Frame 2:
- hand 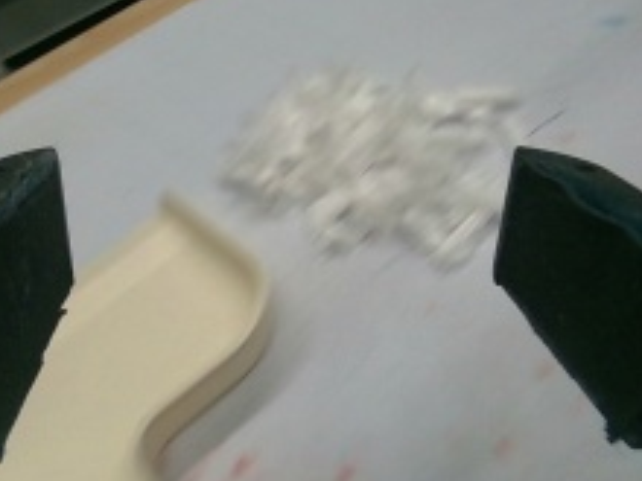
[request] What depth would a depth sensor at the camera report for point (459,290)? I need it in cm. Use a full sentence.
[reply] The picture puts point (459,290) at a depth of 23.0 centimeters.
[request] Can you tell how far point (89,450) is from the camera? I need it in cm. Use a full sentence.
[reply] The estimated depth of point (89,450) from the camera is 20.8 centimeters.
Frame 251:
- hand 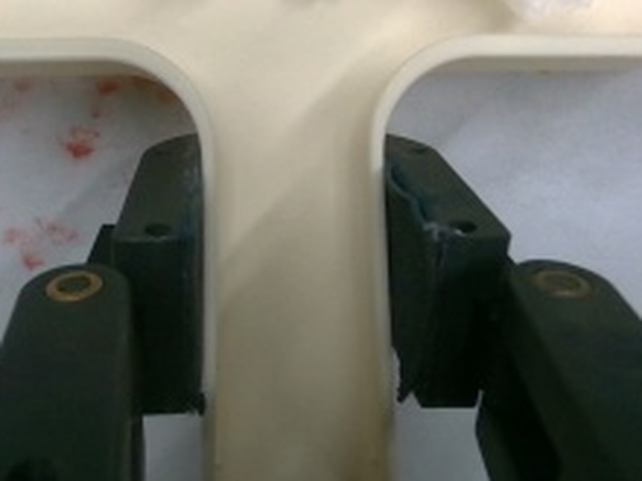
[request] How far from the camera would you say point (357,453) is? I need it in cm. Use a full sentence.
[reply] Point (357,453) has a depth from the camera of 9.7 centimeters.
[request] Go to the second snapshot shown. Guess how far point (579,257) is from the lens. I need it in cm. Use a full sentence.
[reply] Measured from the camera, point (579,257) is 11.5 centimeters away.
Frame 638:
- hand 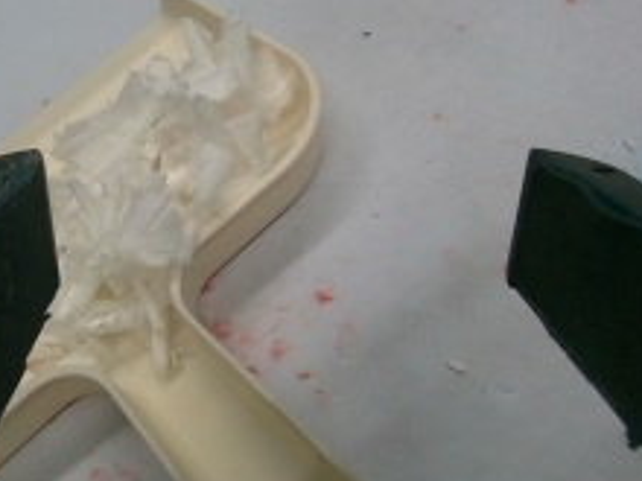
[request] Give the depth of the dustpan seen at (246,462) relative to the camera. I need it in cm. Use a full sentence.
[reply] The distance from the camera to the dustpan seen at (246,462) comes out to 14.3 centimeters.
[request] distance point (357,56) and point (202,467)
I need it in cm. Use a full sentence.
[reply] The distance of point (357,56) from point (202,467) is about 13.4 centimeters.
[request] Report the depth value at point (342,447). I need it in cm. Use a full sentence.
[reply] Point (342,447) appears at a camera distance of 14.3 centimeters.
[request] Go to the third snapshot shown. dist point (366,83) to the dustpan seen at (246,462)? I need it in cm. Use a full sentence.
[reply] Taking depth into account, point (366,83) and the dustpan seen at (246,462) are 11.9 centimeters apart.
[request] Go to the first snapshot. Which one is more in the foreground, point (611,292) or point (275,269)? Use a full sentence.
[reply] For point (611,292) versus point (275,269), closer to the camera is point (611,292).
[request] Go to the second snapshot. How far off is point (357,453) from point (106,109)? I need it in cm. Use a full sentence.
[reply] Taking depth into account, point (106,109) and point (357,453) are 7.0 centimeters apart.
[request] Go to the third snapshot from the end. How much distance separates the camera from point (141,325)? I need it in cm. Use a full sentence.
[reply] From the lens, point (141,325) is about 24.4 centimeters away.
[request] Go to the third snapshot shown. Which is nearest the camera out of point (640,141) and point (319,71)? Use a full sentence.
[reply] Of point (640,141) and point (319,71), the shallower in depth is point (640,141).
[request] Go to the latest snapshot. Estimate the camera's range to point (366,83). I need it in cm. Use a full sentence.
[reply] Judging by eye, point (366,83) is 20.0 centimeters from the camera.
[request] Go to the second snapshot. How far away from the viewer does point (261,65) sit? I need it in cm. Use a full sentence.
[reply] From where the picture was taken, point (261,65) is about 9.7 centimeters away.
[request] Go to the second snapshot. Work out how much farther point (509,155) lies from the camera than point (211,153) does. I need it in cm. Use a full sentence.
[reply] Subtracting the depth of point (211,153) from that of point (509,155) gives 3.0 centimeters.
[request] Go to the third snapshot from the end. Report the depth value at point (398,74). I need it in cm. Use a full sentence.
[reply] Measured from the camera, point (398,74) is 33.4 centimeters away.
